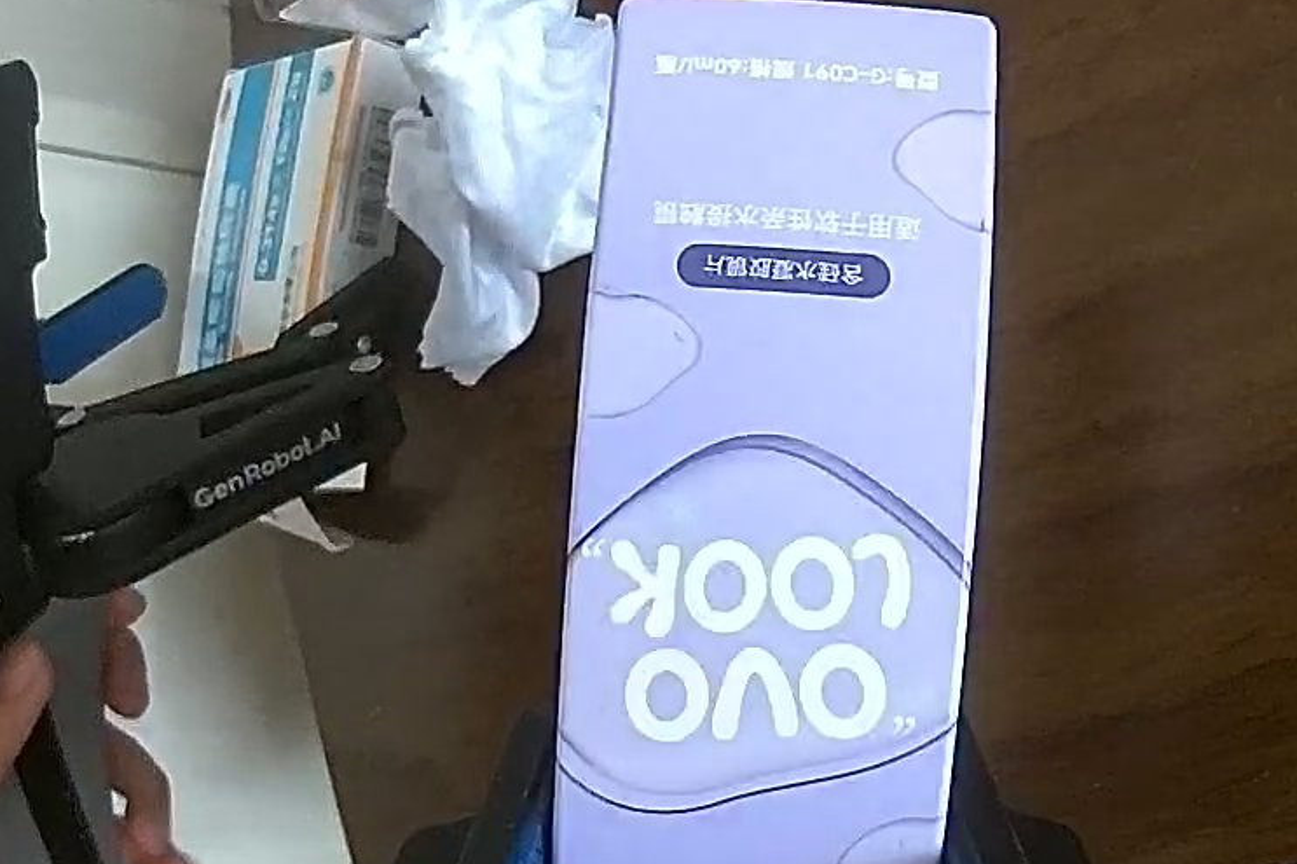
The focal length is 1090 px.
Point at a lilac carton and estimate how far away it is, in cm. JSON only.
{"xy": [795, 210], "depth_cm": 9.5}
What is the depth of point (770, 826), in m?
0.09
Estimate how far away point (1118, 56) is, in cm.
17.3
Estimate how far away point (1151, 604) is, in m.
0.17
